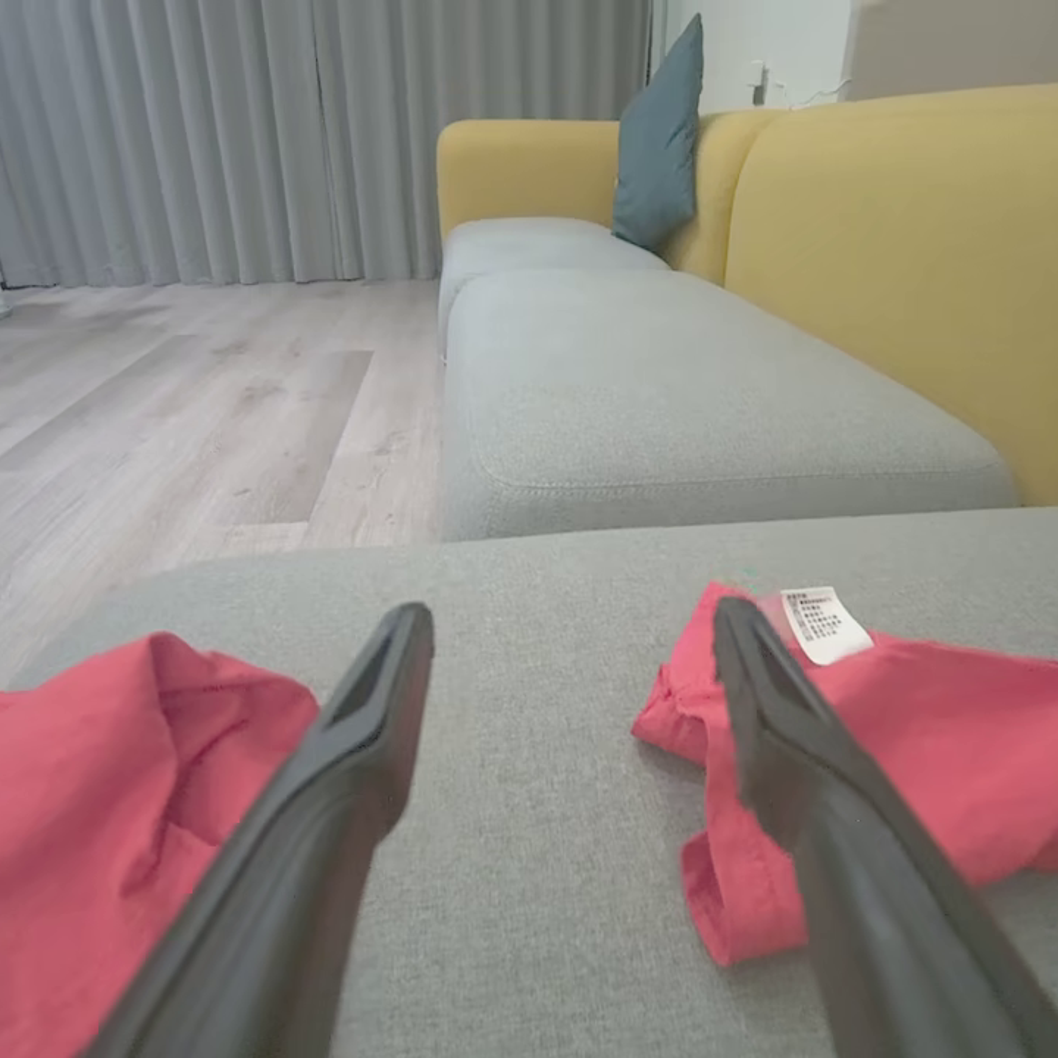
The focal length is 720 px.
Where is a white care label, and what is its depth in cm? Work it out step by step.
Pixel: (826, 629)
Edge pixels: (808, 588), (843, 657)
Size in the image = sqrt((843 - 808)^2 + (657 - 588)^2) = 77 px
Physical size ≈ 3.1 cm
Distance = focal length * physical size / size in the image = 720 * 3.1 / 77 = 29.0 cm
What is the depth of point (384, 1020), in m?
0.204
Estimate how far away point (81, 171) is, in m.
3.127
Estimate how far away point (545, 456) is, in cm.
65.9
